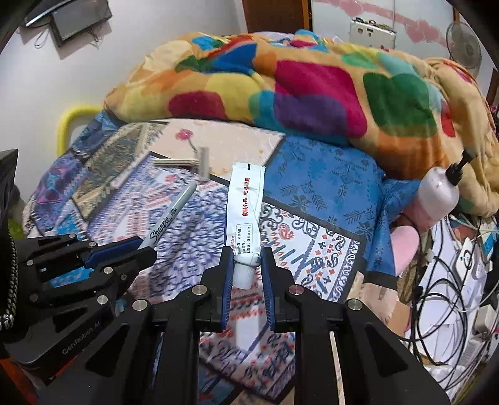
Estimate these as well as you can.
(1) A point further along the ray from the marker at (x=153, y=236) past the white squeezed tube at (x=245, y=197) lies on which side of the white squeezed tube at (x=245, y=197), left or right?
Solution: right
(2) Once the picture is given a quarter turn to the left, is the marker at (x=153, y=236) positioned lower or higher than the white squeezed tube at (x=245, y=197)?
Solution: lower
